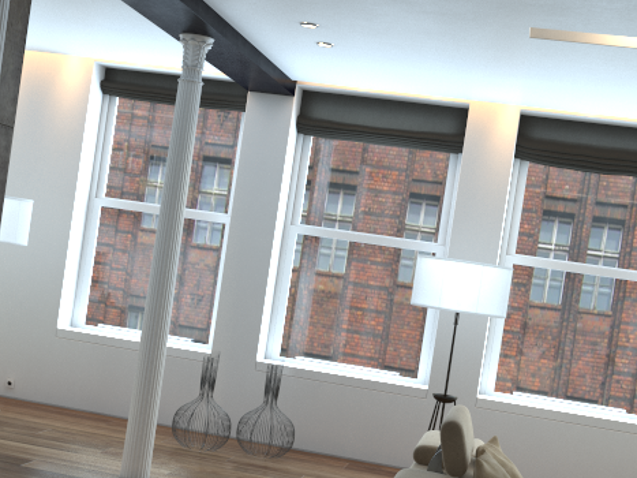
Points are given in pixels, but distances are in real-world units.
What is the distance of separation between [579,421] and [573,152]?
215 cm

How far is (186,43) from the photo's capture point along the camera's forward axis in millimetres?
7784

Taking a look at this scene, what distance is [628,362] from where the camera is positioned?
9.88 m

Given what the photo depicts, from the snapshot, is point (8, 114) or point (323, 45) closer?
point (8, 114)

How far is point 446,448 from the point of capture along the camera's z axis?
5.58m

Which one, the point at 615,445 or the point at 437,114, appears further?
the point at 437,114

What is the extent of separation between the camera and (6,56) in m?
5.64

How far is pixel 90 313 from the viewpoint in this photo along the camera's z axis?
10.7m

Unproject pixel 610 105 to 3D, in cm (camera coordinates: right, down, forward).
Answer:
(212, -96, 898)

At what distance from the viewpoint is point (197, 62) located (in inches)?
306

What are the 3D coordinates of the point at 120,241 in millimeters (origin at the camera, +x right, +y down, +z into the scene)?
(-1753, 19, 10646)

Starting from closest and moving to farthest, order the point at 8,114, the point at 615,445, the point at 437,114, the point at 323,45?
the point at 8,114 < the point at 323,45 < the point at 615,445 < the point at 437,114

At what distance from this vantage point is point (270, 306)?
406 inches

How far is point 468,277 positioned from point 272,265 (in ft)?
7.00

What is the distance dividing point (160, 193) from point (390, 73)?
8.98ft

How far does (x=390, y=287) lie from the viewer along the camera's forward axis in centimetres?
1023

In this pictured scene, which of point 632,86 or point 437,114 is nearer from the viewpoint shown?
point 632,86

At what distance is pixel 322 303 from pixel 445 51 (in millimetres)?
3215

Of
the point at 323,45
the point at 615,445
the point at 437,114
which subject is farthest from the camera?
the point at 437,114

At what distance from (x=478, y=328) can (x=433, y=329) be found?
500 millimetres

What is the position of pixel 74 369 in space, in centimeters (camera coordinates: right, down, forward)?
(-211, 113, 1032)

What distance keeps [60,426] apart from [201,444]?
1.11 metres

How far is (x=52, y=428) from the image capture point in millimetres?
9223
